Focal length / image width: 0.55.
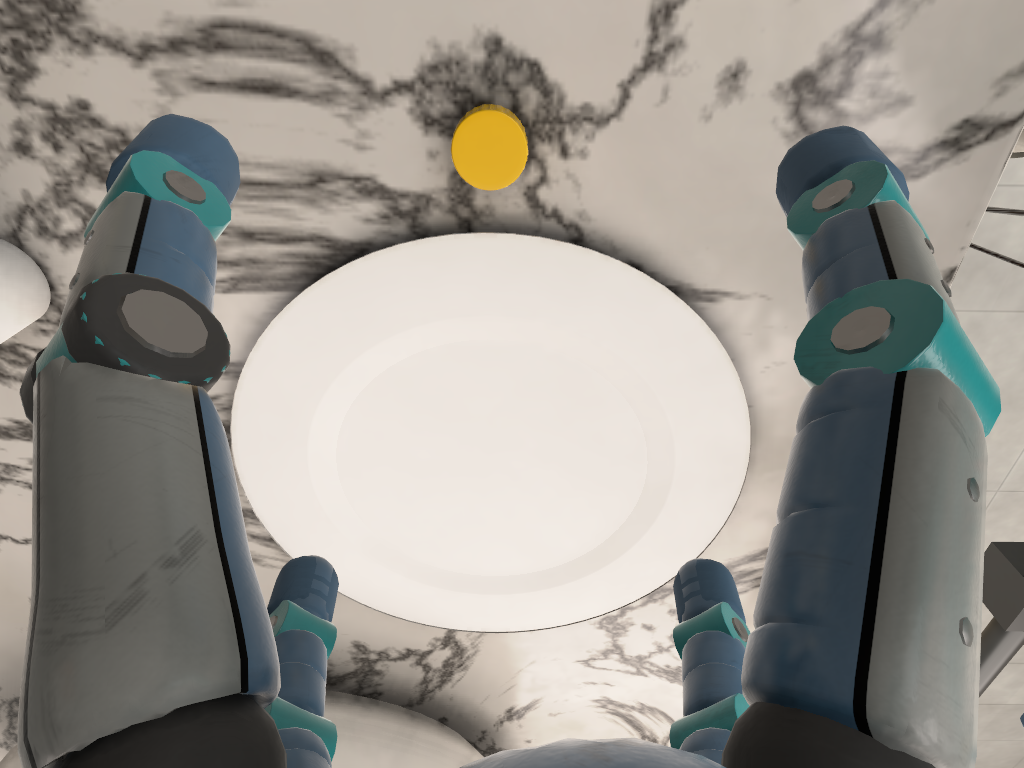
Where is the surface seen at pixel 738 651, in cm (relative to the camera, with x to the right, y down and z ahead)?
(4.8, 5.7, 12.4)

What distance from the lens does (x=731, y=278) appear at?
0.416 metres

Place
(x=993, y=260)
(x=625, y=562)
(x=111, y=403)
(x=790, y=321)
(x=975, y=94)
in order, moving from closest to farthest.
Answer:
1. (x=111, y=403)
2. (x=975, y=94)
3. (x=790, y=321)
4. (x=625, y=562)
5. (x=993, y=260)

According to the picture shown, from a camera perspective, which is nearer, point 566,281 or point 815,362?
point 815,362

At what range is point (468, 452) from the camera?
1.635ft

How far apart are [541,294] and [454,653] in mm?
462

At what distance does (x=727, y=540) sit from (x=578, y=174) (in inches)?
15.04

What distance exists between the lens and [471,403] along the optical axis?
0.470 metres

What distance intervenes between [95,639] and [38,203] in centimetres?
47.0

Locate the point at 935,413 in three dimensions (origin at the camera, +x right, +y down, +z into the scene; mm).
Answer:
(37, 3, 51)

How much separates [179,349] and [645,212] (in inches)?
14.58

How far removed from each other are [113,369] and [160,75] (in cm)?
38.5

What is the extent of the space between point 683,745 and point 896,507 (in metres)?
0.079

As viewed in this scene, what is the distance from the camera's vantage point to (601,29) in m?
0.333

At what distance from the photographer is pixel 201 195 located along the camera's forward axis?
8.0cm

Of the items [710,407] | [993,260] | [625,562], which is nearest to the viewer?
[710,407]

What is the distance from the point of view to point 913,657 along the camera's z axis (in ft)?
0.135

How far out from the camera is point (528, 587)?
0.589 metres

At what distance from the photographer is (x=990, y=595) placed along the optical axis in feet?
1.285

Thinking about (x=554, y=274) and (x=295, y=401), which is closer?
(x=554, y=274)

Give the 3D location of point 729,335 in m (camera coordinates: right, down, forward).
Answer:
(0.165, -0.037, 0.441)

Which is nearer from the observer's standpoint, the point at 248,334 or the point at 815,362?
the point at 815,362

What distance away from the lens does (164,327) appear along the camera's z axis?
0.060 m
